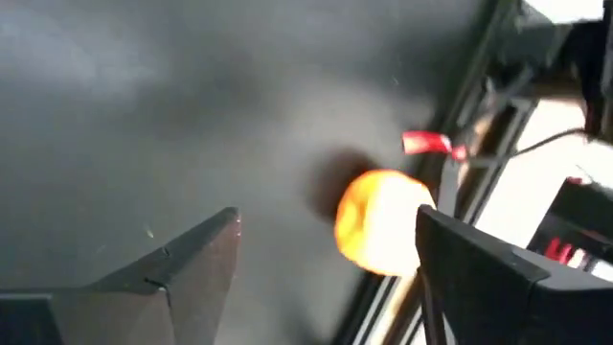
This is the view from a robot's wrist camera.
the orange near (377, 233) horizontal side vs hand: right
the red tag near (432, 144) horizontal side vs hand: right
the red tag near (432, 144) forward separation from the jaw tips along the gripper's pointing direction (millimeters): 145
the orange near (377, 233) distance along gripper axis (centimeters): 8
